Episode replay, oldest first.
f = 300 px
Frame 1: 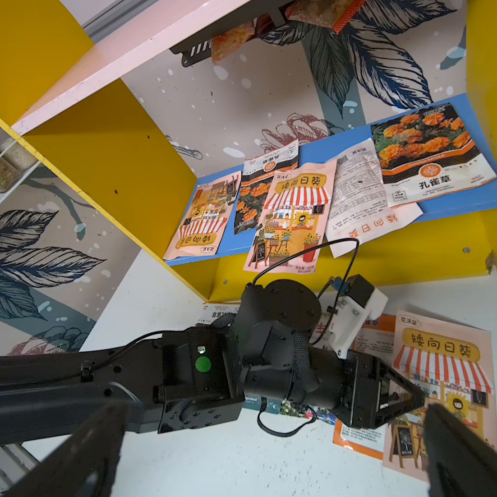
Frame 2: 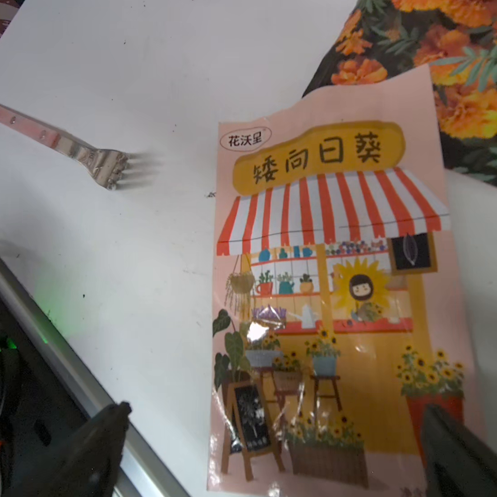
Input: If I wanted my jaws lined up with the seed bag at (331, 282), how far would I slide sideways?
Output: 3 centimetres to the right
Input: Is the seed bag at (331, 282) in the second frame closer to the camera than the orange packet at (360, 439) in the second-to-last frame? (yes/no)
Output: Yes
